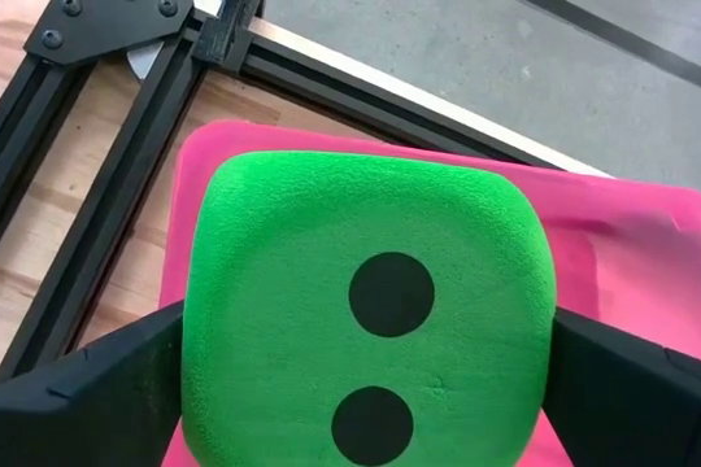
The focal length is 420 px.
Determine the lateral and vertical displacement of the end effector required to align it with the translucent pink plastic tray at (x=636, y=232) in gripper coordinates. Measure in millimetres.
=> 166 right; 22 down
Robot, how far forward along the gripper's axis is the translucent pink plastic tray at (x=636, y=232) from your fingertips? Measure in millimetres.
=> 124
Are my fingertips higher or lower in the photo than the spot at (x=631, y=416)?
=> higher
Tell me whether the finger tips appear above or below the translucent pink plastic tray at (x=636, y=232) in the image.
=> below
